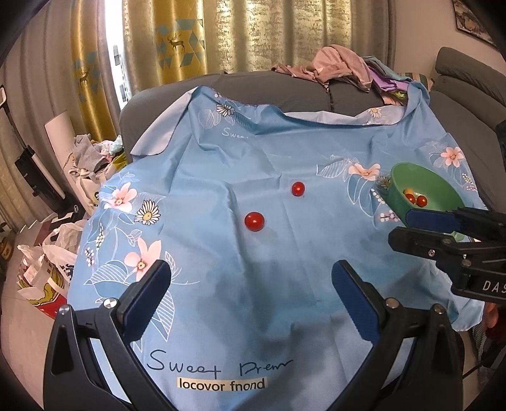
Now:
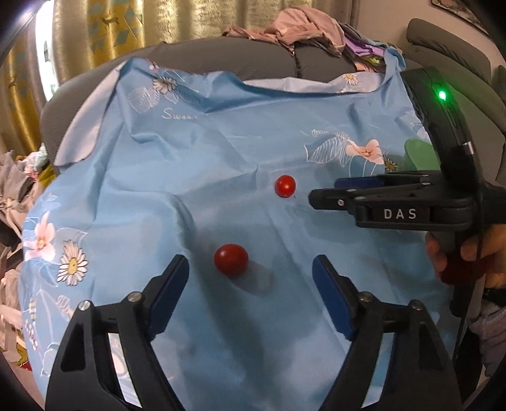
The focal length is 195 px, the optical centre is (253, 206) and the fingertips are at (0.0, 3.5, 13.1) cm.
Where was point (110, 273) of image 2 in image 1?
[177, 222]
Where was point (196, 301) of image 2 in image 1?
[230, 238]
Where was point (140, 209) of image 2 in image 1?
[204, 188]
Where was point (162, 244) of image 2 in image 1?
[216, 206]
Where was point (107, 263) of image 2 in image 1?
[176, 216]
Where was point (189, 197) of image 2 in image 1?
[236, 186]
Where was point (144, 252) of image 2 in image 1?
[203, 211]
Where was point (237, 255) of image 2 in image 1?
[258, 219]
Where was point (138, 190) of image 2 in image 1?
[203, 178]
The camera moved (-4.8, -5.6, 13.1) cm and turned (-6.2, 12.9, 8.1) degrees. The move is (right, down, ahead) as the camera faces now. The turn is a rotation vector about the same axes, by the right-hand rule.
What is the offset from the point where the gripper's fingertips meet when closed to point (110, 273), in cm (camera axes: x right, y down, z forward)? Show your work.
Match in image 1: (177, 222)
Lens distortion: too large to triangulate
Depth ≈ 16.0 cm
Right of the camera ≈ -15.6 cm
Down from the camera ≈ 7.3 cm
From the fingertips = (right, down, depth) − fingertips = (-15.6, 7.3, 16.0) − (0.0, 3.5, 13.1) = (-15.6, 3.8, 2.9) cm
If I closed now, would that point be between the fingertips? no
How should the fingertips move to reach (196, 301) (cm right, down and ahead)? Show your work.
Match in image 1: (230, 238)
Lens distortion: too large to triangulate
Depth ≈ 13.6 cm
Right of the camera ≈ -4.5 cm
Down from the camera ≈ 7.5 cm
From the fingertips = (right, down, depth) − fingertips = (-4.5, 7.5, 13.6) − (0.0, 3.5, 13.1) = (-4.5, 4.0, 0.5) cm
If I closed now, would that point be between the fingertips? no
